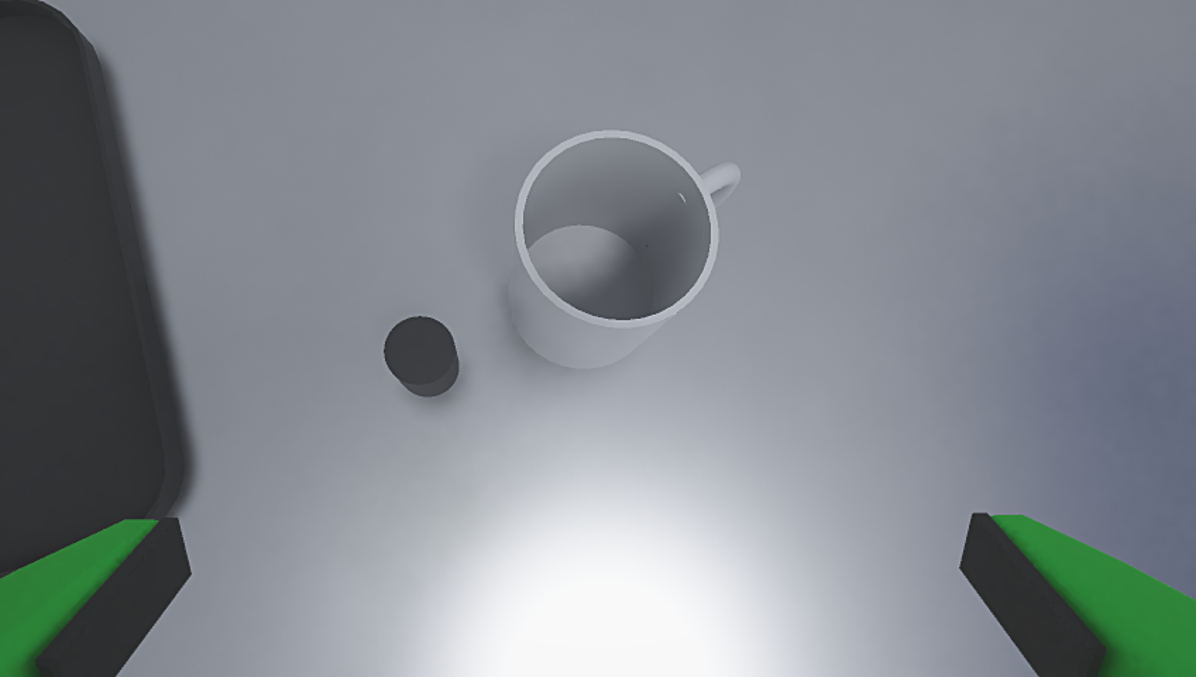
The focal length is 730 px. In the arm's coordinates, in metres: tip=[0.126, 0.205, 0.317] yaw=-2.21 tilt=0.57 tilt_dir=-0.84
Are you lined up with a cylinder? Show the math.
Cylinder: pixel (422, 356)
Where the gripper would land: (510, 492)
Gap right in the image ≈ -0.041 m
Gap up in the image ≈ 0.060 m
Image right, in the arm's axes = (cos(yaw), sin(yaw)) = (cos(-2.21), sin(-2.21)) = (-0.597, -0.803)
Image up, in the arm's axes = (-sin(yaw), cos(yaw)) = (0.803, -0.597)
Move = gap right · image right + gap up · image up = -0.041 · (-0.597, -0.803) + 0.060 · (0.803, -0.597) = (0.073, -0.003) m
Target = tip + move = (0.126, 0.205) + (0.073, -0.003) = (0.199, 0.202) m
Distance to move = √(0.073² + (-0.003)²) = 0.073 m
Lined up (within 0.02 m)? 0.073 ≥ 0.02, so no
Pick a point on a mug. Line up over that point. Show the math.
Mug: pixel (609, 244)
Where the gripper would land: (510, 492)
Gap right in the image ≈ 0.050 m
Gap up in the image ≈ 0.128 m
Image right, in the arm's axes = (cos(yaw), sin(yaw)) = (cos(-2.21), sin(-2.21)) = (-0.597, -0.803)
Image up, in the arm's axes = (-sin(yaw), cos(yaw)) = (0.803, -0.597)
Move = gap right · image right + gap up · image up = 0.050 · (-0.597, -0.803) + 0.128 · (0.803, -0.597) = (0.073, -0.117) m
Target = tip + move = (0.126, 0.205) + (0.073, -0.117) = (0.199, 0.088) m
Distance to move = √(0.073² + (-0.117)²) = 0.138 m
Lined up before the move (within 0.02 m)? 0.138 ≥ 0.02, so no
